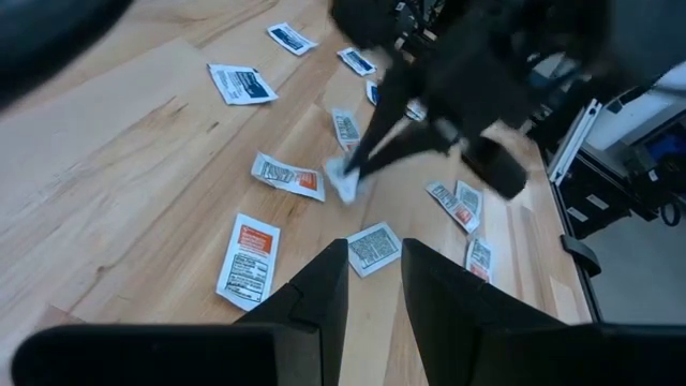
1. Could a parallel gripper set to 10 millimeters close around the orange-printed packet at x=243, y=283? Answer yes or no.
no
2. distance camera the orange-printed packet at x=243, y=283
20.2 centimeters
